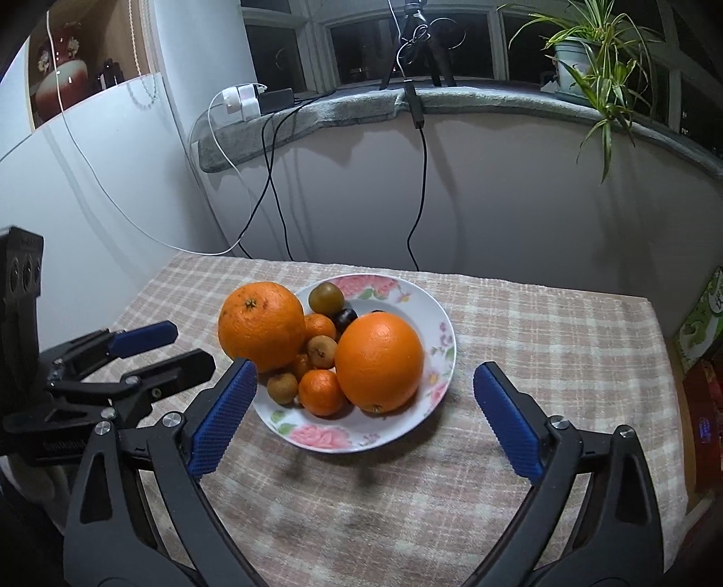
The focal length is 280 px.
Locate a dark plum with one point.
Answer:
[344, 319]

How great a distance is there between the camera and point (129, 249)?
1.273 ft

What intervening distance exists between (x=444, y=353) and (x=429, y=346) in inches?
0.75

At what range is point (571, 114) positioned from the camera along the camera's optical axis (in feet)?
0.773

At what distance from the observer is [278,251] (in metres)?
0.603

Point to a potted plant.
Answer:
[587, 59]

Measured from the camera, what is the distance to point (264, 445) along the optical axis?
0.197 m

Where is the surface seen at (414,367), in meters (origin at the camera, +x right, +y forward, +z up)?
(0.033, 0.177, -0.055)

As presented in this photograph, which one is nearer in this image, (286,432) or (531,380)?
(286,432)

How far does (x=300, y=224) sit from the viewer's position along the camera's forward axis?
21.02 inches

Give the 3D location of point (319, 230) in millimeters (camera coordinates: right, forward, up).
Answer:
(-85, 529, 105)

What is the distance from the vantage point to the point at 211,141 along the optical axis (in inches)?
17.17

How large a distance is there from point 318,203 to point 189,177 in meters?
0.322

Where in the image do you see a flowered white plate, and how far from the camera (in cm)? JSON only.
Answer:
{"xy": [409, 289], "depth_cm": 26.3}

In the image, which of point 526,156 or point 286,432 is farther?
point 526,156

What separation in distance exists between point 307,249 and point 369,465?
1.525 feet

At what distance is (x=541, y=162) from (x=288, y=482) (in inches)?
18.50

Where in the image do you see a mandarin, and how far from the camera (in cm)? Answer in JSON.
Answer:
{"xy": [321, 392], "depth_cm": 19.3}

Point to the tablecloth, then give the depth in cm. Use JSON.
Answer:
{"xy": [542, 343], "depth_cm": 22.3}

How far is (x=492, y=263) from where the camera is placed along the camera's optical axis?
0.453 m

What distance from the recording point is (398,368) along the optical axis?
17.1 cm

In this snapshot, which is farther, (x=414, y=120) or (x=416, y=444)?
(x=414, y=120)
